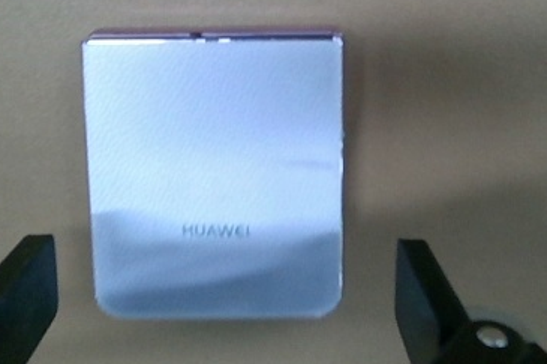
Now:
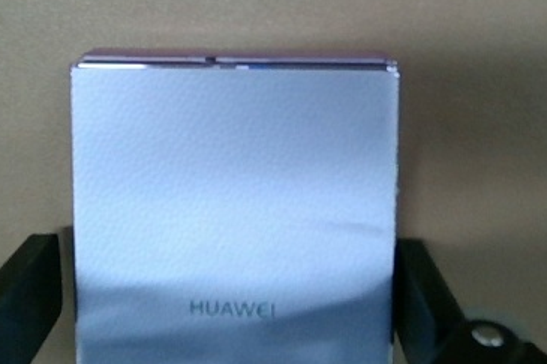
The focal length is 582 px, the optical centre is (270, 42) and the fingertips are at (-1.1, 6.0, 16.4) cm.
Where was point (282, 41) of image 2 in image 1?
[251, 19]
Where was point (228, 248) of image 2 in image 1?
[211, 183]
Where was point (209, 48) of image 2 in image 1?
[192, 26]
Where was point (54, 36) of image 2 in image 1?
[65, 19]
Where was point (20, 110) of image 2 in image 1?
[38, 80]
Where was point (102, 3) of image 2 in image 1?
out of view
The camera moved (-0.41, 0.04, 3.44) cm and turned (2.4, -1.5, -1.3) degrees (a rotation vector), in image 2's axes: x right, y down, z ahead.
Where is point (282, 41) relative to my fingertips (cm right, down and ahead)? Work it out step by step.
Same point in image 1: (251, 19)
Lens distortion: small
Corrected for the turn = (251, 19) rotated by (-2.4, 1.5, 1.3) degrees = (267, 43)
Disparity in x = 267 - 282 = -15 px
Pixels from centre = 267 - 270 = -3 px
Depth = (focal length * move right - pixels from centre * move ahead) / disparity = (582 * (-0.41) - (-3) * 3.44) / (-15) = (-238.62 - (-10.32)) / (-15) = -228.3 / (-15) = 15.2 cm
Right of the camera = (x - centre x) * depth / focal length = (282 - 270) * 15.2 / 582 = 0.3 cm
Down from the camera = (y - centre y) * depth / focal length = (41 - 42) * 15.2 / 582 = 0.0 cm
From the fingertips = (right, down, depth) - fingertips = (0.3, 0.0, 15.2) - (-1.1, 6.0, 16.4) = (1.4, -6.0, -1.2) cm
Would the fingertips close on that exact spot? no
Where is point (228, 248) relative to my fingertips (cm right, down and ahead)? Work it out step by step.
Same point in image 1: (211, 183)
Lens distortion: small
Corrected for the turn = (211, 183) rotated by (-2.4, 1.5, 1.3) degrees = (222, 207)
Disparity in y = 207 - 248 = -41 px
Pixels from centre = 207 - 42 = 165 px
Depth = (focal length * move down - pixels from centre * move ahead) / disparity = (582 * 0.04 - 165 * 3.44) / (-41) = (23.28 - 567.6) / (-41) = -544.32 / (-41) = 13.3 cm
Right of the camera = (x - centre x) * depth / focal length = (228 - 270) * 13.3 / 582 = -1.0 cm
Down from the camera = (y - centre y) * depth / focal length = (248 - 42) * 13.3 / 582 = 4.7 cm
From the fingertips = (right, down, depth) - fingertips = (-1.0, 4.7, 13.3) - (-1.1, 6.0, 16.4) = (0.1, -1.3, -3.1) cm
Would the fingertips close on that exact spot? maybe
